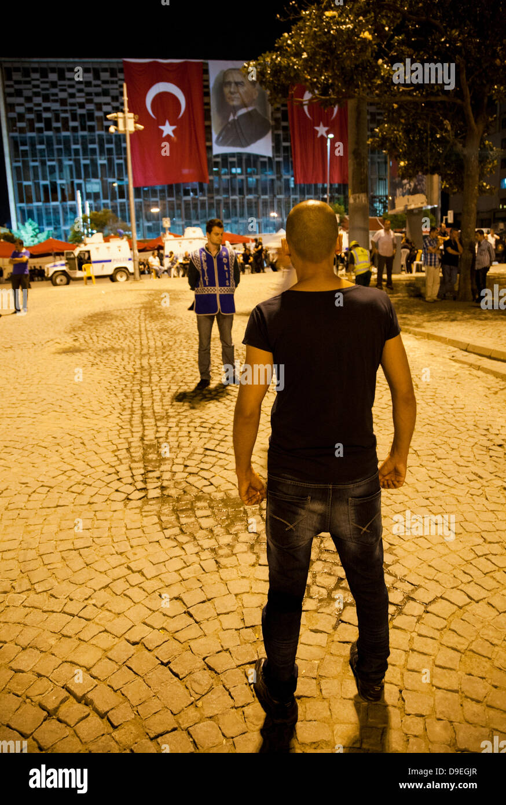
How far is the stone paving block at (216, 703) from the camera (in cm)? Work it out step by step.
Edges: (200, 712), (230, 696)
Physical span ~ 13.7 cm
Apparent span = sqrt((230 - 200)**2 + (712 - 696)**2) = 34 px
Focal length ~ 570 px
Distance from the camera = focal length * physical span / apparent span = 570 * 13.7 / 34 = 229.7 cm
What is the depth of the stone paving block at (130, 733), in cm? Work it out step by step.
Edges: (115, 740), (141, 722)
Physical span ~ 12.2 cm
Apparent span = sqrt((141 - 115)**2 + (740 - 722)**2) = 32 px
Distance from the camera = focal length * physical span / apparent span = 570 * 12.2 / 32 = 217.3 cm
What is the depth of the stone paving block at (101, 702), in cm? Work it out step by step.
Edges: (91, 690), (112, 708)
Physical span ~ 11.6 cm
Apparent span = sqrt((112 - 91)**2 + (708 - 690)**2) = 28 px
Distance from the camera = focal length * physical span / apparent span = 570 * 11.6 / 28 = 236.1 cm
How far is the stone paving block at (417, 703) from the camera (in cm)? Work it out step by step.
Edges: (404, 702), (433, 702)
Physical span ~ 11.9 cm
Apparent span = 433 - 404 = 29 px
Distance from the camera = focal length * physical span / apparent span = 570 * 11.9 / 29 = 233.9 cm
